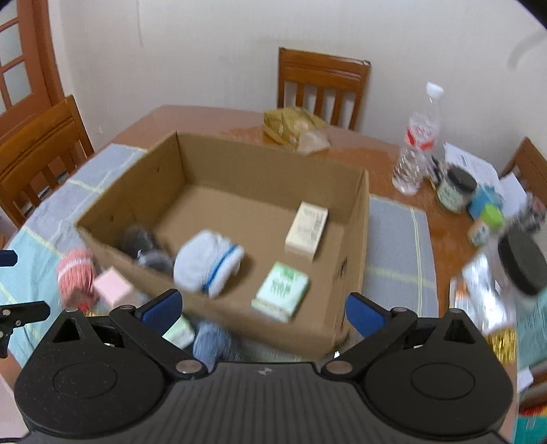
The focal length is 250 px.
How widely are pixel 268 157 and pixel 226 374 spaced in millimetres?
312

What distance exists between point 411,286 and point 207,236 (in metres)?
0.281

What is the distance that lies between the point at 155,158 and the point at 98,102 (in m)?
1.639

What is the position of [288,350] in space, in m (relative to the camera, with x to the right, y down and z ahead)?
(0.021, 0.111, 0.225)

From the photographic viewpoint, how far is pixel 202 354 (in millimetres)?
201

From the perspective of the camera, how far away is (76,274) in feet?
0.847

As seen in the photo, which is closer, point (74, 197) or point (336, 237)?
point (336, 237)

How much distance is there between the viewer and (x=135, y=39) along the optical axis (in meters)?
0.937

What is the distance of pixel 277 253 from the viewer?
338 millimetres

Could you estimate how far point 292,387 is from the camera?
49 mm

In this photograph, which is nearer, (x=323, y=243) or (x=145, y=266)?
(x=145, y=266)

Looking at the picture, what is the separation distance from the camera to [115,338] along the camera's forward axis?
7.6 cm

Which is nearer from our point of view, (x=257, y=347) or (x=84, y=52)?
(x=257, y=347)

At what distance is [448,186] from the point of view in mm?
393

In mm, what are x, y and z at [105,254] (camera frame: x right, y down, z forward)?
(-160, 21, 217)

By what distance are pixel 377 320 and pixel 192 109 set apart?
29.22 inches

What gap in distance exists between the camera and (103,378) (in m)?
0.044

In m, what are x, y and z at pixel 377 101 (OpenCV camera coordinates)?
(0.488, -0.583, 0.932)

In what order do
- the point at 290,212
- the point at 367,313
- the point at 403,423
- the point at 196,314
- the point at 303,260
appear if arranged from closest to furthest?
the point at 403,423 < the point at 367,313 < the point at 196,314 < the point at 303,260 < the point at 290,212

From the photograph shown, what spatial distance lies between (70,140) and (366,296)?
34.51 inches

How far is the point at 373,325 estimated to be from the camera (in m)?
0.098

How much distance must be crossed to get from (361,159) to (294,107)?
0.185 meters

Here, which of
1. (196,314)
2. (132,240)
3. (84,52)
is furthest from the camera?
(84,52)
